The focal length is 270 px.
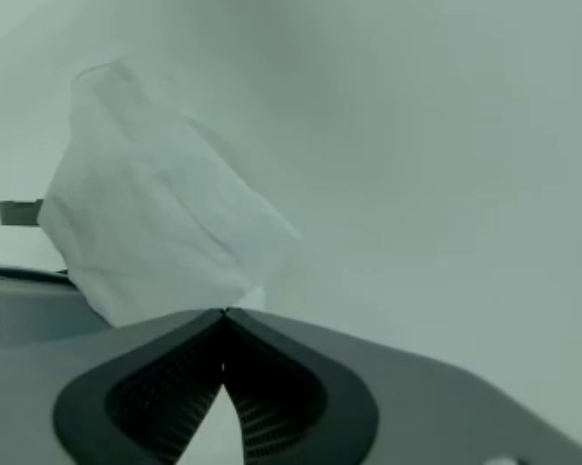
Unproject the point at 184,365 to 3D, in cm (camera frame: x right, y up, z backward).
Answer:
(-3.2, -4.4, -8.0)

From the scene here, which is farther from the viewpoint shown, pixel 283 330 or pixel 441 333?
pixel 441 333

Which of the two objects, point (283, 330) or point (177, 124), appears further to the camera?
point (177, 124)

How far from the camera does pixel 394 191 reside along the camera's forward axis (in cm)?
22.9

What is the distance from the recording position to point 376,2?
0.697 ft

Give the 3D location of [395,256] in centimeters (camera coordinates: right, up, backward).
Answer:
(9.0, -2.2, -23.4)

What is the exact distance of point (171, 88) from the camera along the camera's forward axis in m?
0.22

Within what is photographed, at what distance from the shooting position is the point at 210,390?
4.02 inches

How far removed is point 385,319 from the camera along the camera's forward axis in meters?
0.24

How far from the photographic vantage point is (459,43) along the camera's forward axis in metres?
0.22

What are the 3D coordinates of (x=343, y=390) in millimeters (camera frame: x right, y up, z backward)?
(13, -37, -62)

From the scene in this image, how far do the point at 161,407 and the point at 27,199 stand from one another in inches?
13.00

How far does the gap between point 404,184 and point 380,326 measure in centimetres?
12.5

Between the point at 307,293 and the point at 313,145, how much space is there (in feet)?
0.42

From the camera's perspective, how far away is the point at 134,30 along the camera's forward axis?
0.21 meters

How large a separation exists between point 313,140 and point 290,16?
132mm

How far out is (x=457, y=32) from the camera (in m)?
0.22

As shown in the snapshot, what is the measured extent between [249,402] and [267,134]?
19.7 cm

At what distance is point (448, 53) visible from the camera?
0.22 metres

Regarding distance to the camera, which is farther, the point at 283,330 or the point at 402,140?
the point at 402,140

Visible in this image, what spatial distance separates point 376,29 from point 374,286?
240 mm
